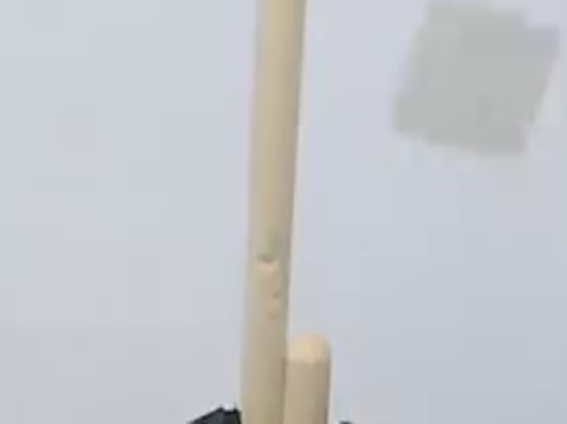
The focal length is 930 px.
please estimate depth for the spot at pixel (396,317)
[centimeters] 43.3 centimeters.
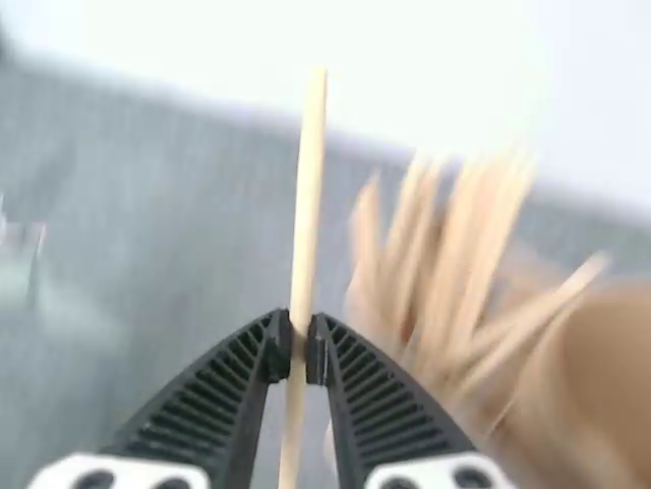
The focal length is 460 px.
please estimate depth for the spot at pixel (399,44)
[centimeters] 39.7 centimeters.
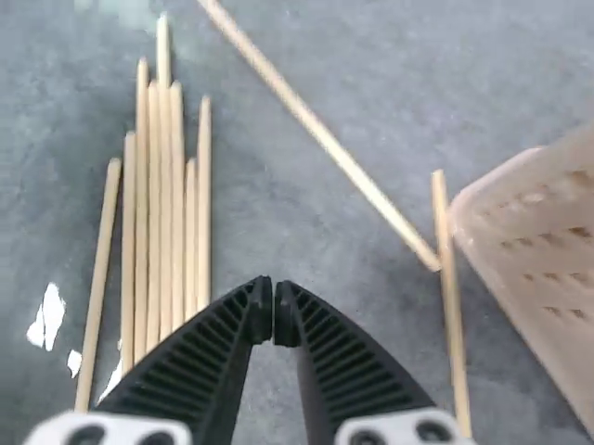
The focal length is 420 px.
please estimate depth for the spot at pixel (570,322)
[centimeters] 16.5 centimeters.
